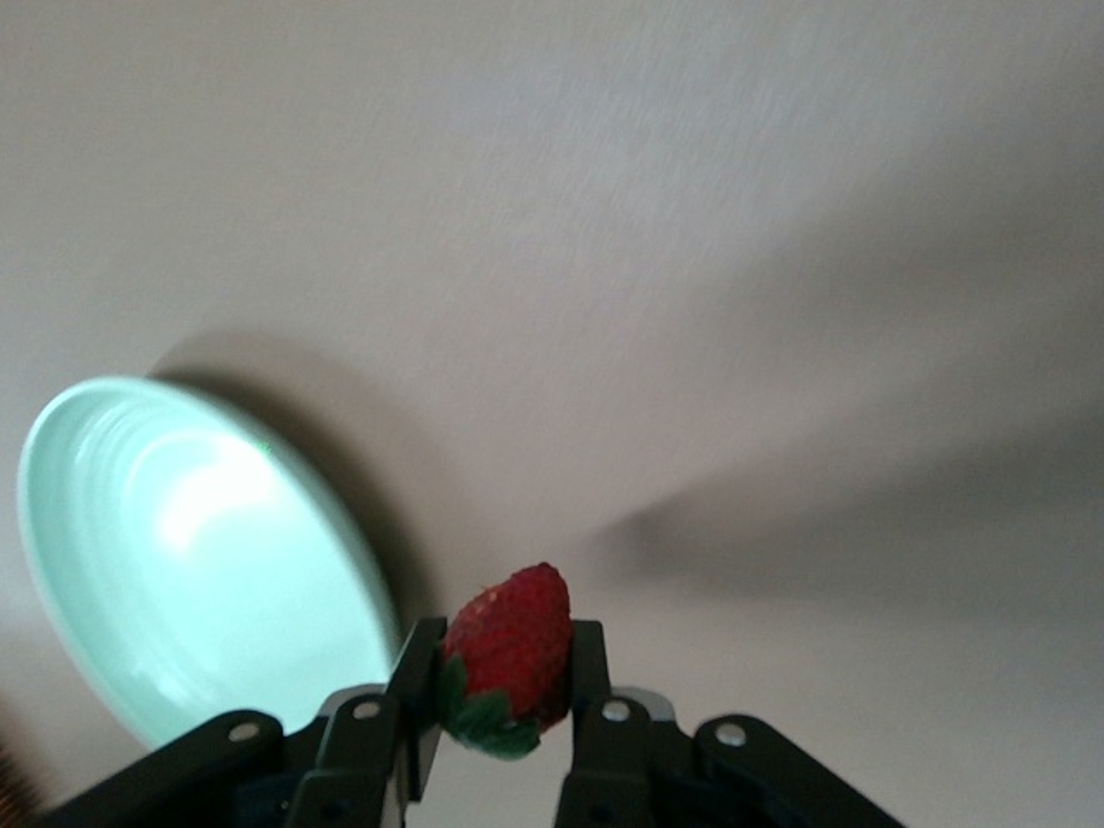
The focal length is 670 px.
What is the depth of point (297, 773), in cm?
10.8
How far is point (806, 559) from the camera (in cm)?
19.2
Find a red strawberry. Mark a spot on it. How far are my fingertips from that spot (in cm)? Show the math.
Where the fingertips would meet: pixel (512, 659), depth ≈ 16.4 cm
Red strawberry: pixel (508, 652), depth ≈ 13.0 cm
Forward = object depth − fingertip depth = 13.0 − 16.4 = -3.4 cm
Right of the fingertips ≈ 0.1 cm
Down from the fingertips ≈ -1.4 cm
Total distance = √(forward² + right² + down²) = √((-3.4)² + 0.1² + (-1.4)²) = 3.7 cm
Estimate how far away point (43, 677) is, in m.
0.448
